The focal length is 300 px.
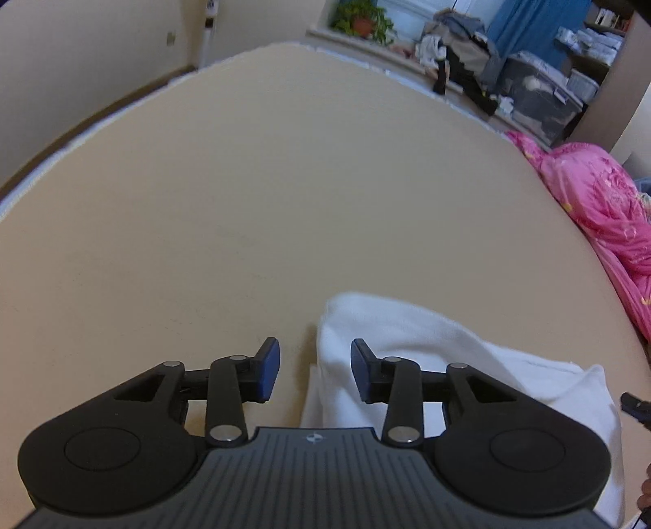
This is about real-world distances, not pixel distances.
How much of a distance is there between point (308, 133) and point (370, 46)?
1.564 meters

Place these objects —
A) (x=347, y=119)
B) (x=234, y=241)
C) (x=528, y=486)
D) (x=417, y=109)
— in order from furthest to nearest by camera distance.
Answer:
(x=417, y=109), (x=347, y=119), (x=234, y=241), (x=528, y=486)

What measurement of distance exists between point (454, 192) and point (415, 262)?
253mm

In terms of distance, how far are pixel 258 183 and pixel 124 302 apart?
0.206 m

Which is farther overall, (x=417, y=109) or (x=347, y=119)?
(x=417, y=109)

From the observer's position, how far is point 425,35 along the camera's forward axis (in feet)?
4.978

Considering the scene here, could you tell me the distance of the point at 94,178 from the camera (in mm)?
271

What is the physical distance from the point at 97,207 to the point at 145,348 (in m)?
0.169

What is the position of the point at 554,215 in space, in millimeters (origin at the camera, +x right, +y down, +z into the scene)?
(757, -185, 732)

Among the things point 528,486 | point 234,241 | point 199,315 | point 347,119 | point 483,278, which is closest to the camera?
point 528,486

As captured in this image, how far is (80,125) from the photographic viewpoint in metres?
1.016

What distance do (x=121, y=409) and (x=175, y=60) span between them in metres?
2.074

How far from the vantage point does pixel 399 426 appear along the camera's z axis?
0.063 meters

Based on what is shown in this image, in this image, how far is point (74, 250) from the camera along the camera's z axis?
0.694 feet

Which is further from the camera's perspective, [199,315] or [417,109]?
[417,109]

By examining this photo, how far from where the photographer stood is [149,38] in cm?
108.9

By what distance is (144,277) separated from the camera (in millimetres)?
224

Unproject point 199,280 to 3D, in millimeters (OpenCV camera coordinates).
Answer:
(-97, 6, 240)

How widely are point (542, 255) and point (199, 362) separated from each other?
633 millimetres

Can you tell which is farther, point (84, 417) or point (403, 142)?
point (403, 142)

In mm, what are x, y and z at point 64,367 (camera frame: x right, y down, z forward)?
(-182, 68, 155)

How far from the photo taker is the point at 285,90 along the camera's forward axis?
1.903 feet

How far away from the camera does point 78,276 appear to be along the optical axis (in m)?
0.200
